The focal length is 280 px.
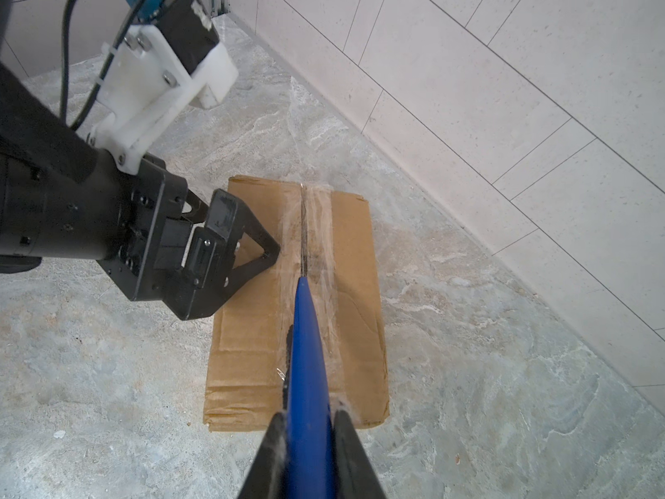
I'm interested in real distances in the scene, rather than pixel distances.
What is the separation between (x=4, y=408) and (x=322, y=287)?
0.327 m

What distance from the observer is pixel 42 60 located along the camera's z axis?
43.4 centimetres

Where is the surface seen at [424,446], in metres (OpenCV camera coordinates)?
(0.114, 0.231, 0.349)

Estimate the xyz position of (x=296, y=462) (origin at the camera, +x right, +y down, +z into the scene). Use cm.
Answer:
(-0.9, 5.1, 6.7)

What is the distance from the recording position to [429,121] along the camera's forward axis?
0.502 meters

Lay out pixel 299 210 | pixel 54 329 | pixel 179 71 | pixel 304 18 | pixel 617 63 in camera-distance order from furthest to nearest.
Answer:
pixel 304 18 > pixel 617 63 > pixel 54 329 > pixel 299 210 > pixel 179 71

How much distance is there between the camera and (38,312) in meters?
0.268

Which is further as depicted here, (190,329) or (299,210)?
(190,329)

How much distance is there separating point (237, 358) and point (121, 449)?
20.3 cm

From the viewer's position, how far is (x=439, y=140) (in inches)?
20.00

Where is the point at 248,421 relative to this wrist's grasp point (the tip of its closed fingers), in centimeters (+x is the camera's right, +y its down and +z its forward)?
(-4.1, 4.2, 7.1)

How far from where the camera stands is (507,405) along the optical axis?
1.356 feet

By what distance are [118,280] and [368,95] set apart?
51.9cm

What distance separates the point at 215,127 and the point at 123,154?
1.160ft

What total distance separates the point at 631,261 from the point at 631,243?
29 millimetres

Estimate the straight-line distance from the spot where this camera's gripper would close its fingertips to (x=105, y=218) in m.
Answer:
0.131

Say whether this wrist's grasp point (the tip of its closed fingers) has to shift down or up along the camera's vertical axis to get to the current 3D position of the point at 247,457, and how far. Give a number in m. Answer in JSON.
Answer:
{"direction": "down", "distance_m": 0.151}

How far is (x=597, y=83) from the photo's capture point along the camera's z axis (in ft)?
1.211

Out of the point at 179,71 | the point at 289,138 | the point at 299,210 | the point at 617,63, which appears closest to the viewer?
the point at 179,71

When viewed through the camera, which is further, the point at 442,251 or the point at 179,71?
the point at 442,251

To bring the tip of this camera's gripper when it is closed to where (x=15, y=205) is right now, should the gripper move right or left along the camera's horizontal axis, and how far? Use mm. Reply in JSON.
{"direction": "left", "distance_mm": 115}

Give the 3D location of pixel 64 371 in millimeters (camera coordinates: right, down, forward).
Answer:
(-278, 117, 255)

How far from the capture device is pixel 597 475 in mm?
414

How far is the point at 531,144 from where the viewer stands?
0.437 m

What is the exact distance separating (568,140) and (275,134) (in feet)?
1.365

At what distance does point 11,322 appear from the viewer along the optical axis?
0.840 feet

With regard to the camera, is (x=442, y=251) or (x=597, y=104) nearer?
(x=597, y=104)
